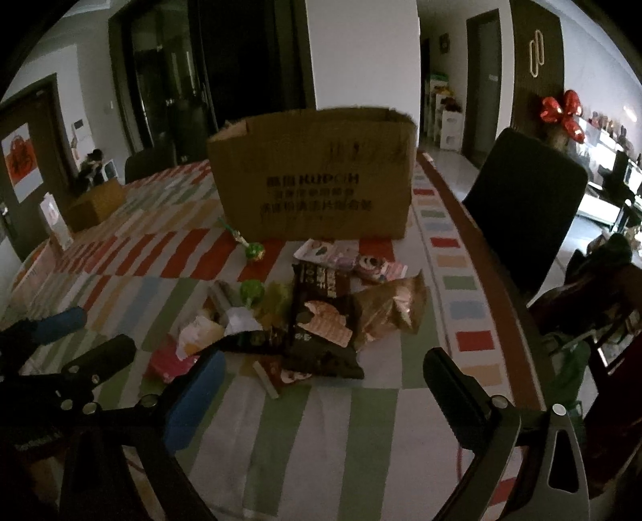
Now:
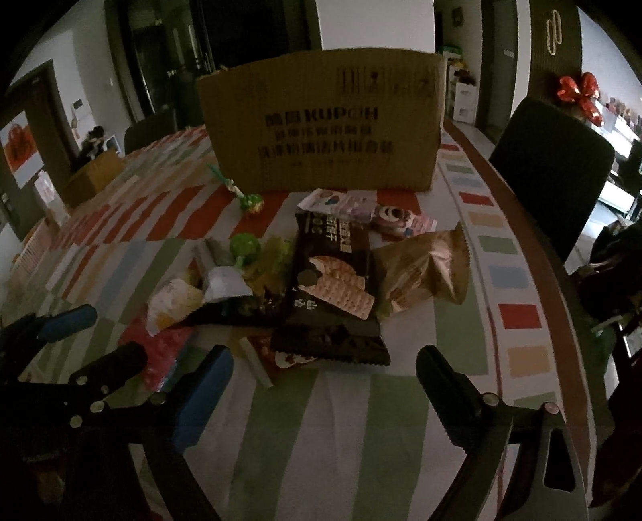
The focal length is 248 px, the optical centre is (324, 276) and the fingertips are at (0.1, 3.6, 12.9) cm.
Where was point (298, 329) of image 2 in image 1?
[297, 355]
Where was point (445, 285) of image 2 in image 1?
[404, 321]
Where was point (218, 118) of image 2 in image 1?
[226, 177]
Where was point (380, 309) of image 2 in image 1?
[357, 339]
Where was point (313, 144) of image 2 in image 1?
[306, 203]
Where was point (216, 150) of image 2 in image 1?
[224, 205]
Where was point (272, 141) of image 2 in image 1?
[272, 199]
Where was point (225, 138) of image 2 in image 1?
[232, 195]
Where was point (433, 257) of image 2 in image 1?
[395, 301]
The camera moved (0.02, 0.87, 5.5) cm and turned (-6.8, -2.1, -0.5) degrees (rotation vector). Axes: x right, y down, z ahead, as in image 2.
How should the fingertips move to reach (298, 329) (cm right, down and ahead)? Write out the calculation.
Match in image 1: (297, 355)
Lens distortion: small
Corrected for the turn = (297, 355) rotated by (6.8, 2.1, 0.5) degrees = (306, 323)
Parallax in x = 306 - 298 = 8 px, too small to triangulate
Depth ~ 12.1 cm
Right of the camera = (x - centre x) * depth / focal length = (298 - 324) * 12.1 / 248 = -1.3 cm
Down from the camera = (y - centre y) * depth / focal length = (329 - 276) * 12.1 / 248 = 2.6 cm
From the fingertips = (right, down, depth) - fingertips = (-1.3, 2.6, 12.1) - (0.1, 3.6, 12.9) = (-1.4, -1.0, -0.8) cm
Between the fingers? maybe
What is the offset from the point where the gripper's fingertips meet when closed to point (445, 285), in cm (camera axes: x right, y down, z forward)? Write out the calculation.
Match in image 1: (404, 321)
Lens distortion: too large to triangulate
Depth ~ 13.0 cm
Right of the camera ~ 6.9 cm
Down from the camera ~ 0.5 cm
From the fingertips = (right, down, depth) - fingertips = (6.9, 0.5, 13.0) - (0.1, 3.6, 12.9) = (6.8, -3.1, 0.1) cm
Between the fingers? no
